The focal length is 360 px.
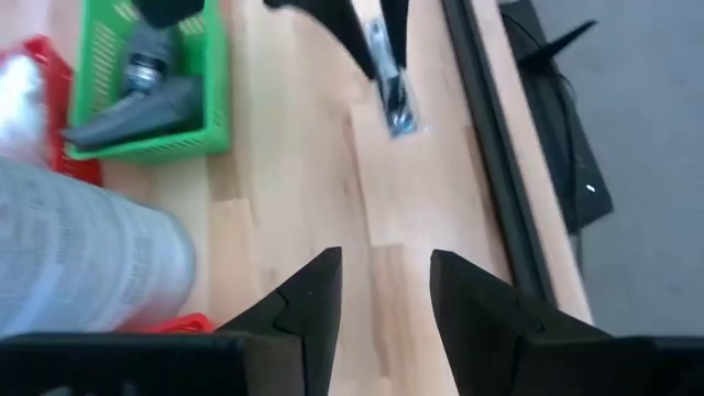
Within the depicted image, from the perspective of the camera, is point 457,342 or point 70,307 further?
point 70,307

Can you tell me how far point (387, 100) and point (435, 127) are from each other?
113 millimetres

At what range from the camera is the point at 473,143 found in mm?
285

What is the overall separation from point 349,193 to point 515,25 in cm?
61.8

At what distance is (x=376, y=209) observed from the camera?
282mm

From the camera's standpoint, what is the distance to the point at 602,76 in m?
1.185

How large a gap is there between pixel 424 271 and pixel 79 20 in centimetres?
43.3

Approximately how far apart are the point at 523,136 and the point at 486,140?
0.102ft

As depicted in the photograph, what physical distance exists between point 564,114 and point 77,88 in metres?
0.727

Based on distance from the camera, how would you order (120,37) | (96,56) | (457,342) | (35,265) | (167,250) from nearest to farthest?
(457,342) → (35,265) → (167,250) → (96,56) → (120,37)

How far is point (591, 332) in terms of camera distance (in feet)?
0.199

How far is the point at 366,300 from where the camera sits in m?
0.265

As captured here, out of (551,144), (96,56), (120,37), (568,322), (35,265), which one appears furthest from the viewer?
(551,144)

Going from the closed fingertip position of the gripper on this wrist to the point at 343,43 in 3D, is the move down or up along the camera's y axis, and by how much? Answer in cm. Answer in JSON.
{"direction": "up", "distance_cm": 10.0}

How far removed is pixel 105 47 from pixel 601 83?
1.385 meters

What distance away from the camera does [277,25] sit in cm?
34.0

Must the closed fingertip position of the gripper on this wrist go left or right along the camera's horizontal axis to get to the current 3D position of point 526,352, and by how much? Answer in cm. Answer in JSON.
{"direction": "right", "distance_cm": 1.8}

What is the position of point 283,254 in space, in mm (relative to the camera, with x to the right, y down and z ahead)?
(-54, 44, 282)

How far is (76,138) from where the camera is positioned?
9.67 inches

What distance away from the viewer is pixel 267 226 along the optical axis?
0.290 m

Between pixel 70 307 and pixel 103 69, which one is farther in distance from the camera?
pixel 103 69

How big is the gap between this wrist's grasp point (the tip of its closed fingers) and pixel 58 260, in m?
0.167

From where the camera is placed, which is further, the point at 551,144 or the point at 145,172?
the point at 551,144

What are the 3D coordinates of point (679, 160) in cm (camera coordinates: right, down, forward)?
(100.4, -12.1, 108.7)

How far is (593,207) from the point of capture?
62.4 cm

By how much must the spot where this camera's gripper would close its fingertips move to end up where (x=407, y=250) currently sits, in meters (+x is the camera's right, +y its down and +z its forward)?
(0.031, 0.020, 0.161)

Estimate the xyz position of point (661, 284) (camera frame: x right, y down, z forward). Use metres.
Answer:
(0.880, 0.242, 1.006)
